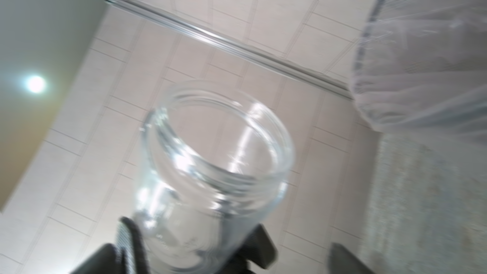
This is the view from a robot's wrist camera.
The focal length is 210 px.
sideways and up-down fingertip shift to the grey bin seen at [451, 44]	0.26 metres to the right / 0.06 metres up
